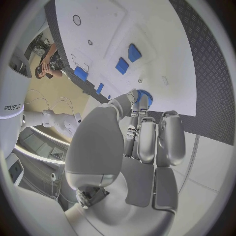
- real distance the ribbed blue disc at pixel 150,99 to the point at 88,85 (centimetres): 42
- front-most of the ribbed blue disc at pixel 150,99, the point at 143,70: point at 143,70
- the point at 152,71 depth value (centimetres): 11
